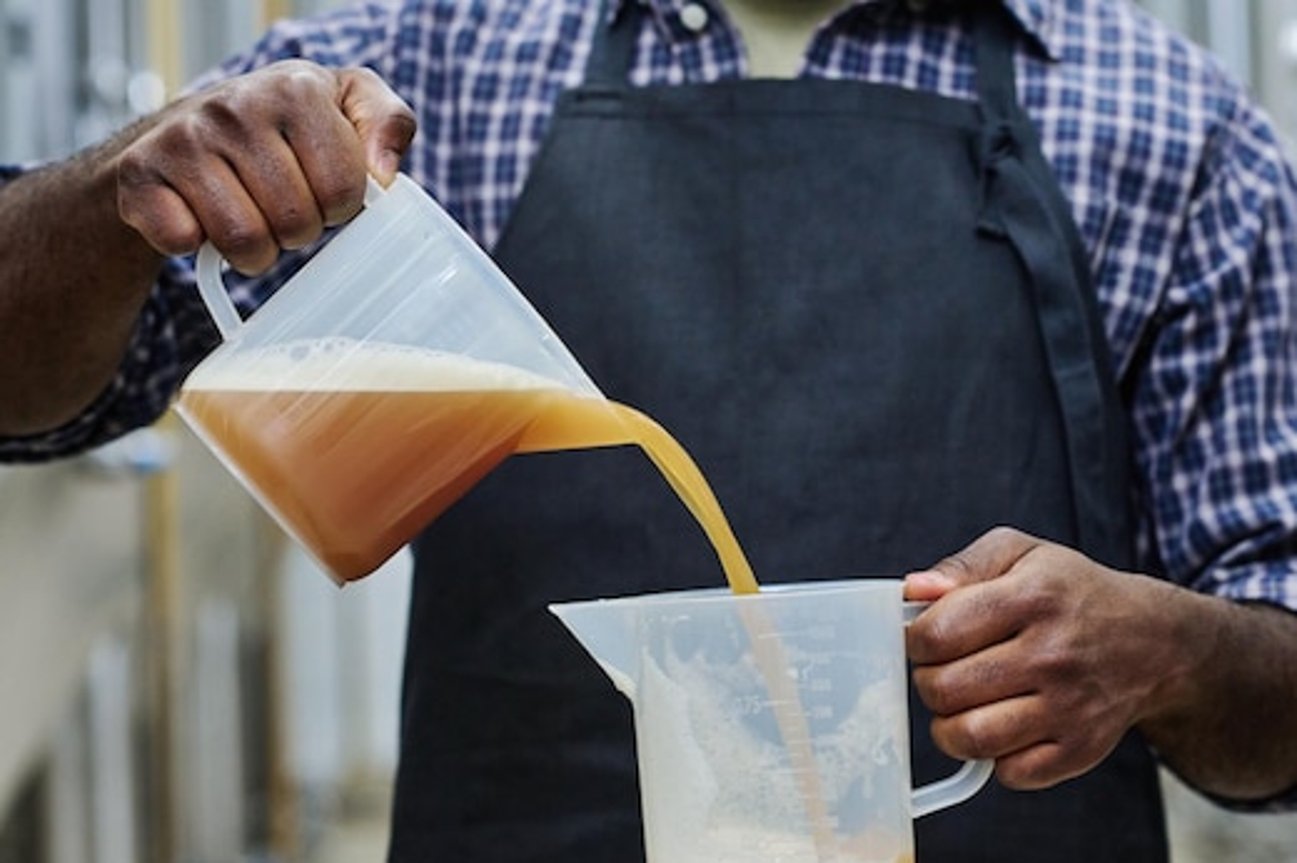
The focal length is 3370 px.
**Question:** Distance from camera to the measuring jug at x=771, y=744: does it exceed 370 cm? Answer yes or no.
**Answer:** No.

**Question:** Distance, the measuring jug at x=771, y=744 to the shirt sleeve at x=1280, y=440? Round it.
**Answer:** Around 53 cm.

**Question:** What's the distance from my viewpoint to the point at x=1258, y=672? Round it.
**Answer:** Around 181 cm.

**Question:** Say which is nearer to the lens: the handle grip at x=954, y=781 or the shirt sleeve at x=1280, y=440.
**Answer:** The handle grip.

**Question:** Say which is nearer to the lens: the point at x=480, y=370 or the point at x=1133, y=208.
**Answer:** The point at x=480, y=370.

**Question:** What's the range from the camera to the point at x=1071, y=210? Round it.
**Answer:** Around 194 cm.

